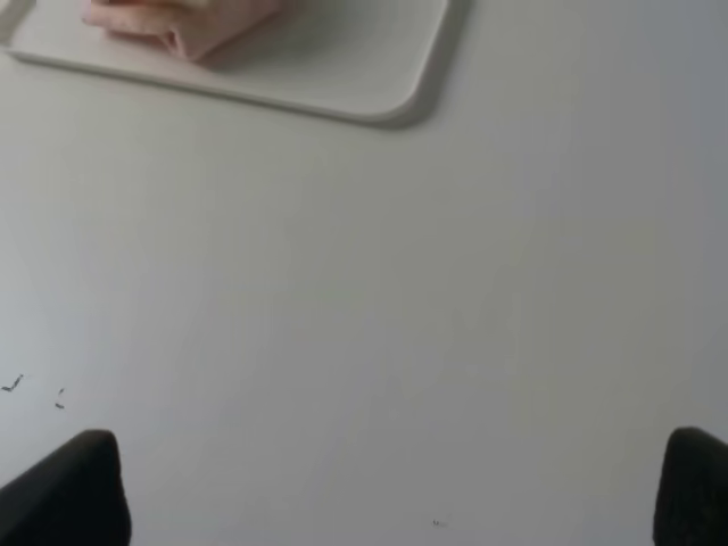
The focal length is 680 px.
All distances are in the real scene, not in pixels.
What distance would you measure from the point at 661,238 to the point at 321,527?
0.275m

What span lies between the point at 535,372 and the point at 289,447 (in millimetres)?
149

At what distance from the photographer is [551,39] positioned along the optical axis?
1.760 ft

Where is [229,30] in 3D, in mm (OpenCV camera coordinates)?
(-104, -195, 544)

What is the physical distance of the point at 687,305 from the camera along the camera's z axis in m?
0.417

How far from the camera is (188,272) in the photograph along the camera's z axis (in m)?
0.456

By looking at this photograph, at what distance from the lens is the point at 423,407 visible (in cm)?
39.7

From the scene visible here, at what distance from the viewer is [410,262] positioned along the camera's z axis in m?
0.447

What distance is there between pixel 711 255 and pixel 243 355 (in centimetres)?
29.8

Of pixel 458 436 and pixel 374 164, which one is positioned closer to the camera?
pixel 458 436

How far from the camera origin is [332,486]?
378mm

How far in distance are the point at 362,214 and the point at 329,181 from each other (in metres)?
0.038

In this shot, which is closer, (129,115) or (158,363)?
(158,363)

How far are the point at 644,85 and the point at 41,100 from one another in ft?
1.512

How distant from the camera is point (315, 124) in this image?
51.3cm

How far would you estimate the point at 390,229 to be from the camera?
461 millimetres

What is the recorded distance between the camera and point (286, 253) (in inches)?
18.02

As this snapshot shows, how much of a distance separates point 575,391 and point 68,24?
50.1 cm

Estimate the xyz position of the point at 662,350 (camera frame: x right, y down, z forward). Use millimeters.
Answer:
(176, 43, 404)

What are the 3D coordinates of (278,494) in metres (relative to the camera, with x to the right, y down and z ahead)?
(-0.046, 0.119, 0.379)

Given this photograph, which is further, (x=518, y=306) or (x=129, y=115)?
(x=129, y=115)
